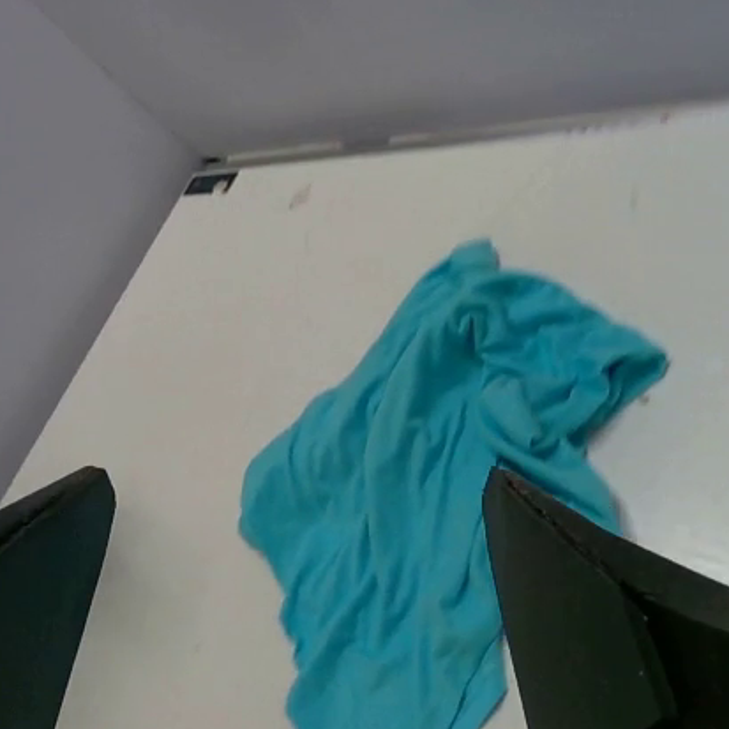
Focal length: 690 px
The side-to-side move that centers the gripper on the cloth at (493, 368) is eleven centimetres right.
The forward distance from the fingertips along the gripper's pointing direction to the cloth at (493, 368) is twenty-three centimetres.
